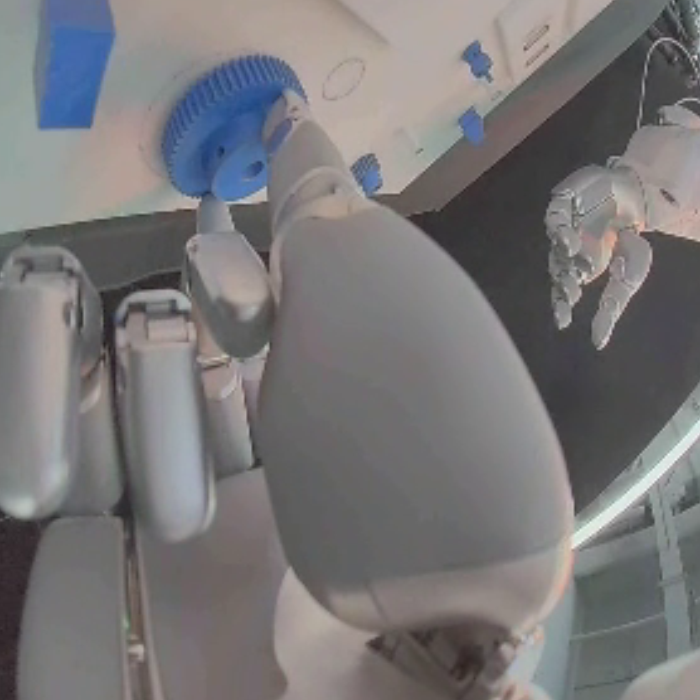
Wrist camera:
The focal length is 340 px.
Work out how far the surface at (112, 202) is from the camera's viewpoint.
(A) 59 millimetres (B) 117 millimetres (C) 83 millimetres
(B)
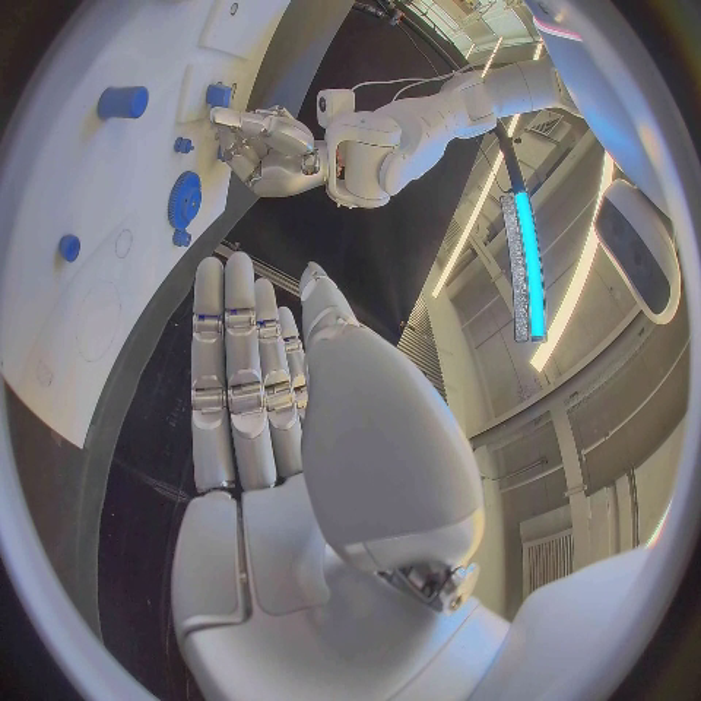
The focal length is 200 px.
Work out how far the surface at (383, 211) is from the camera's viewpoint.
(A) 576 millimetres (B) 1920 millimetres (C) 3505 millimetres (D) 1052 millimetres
(D)
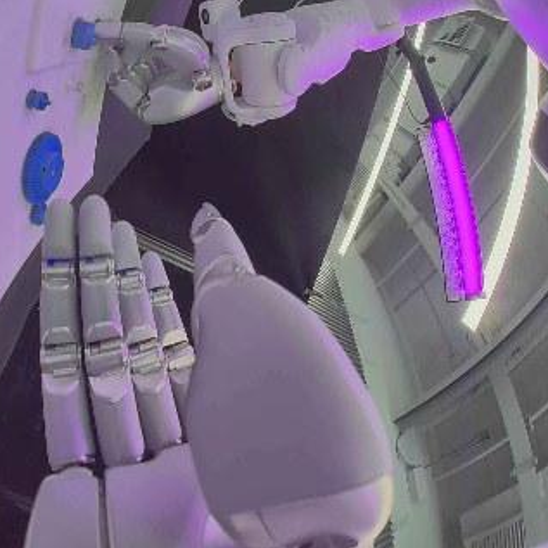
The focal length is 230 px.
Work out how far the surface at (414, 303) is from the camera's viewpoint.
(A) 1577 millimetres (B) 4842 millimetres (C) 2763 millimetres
(C)
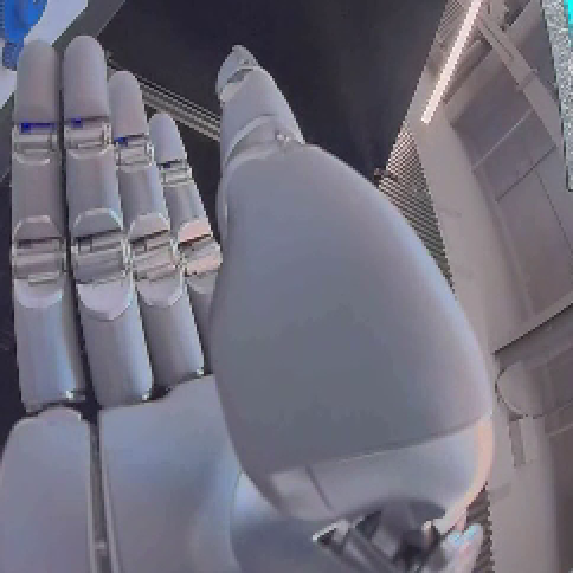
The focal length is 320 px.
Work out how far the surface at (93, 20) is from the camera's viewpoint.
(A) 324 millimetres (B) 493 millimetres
(A)
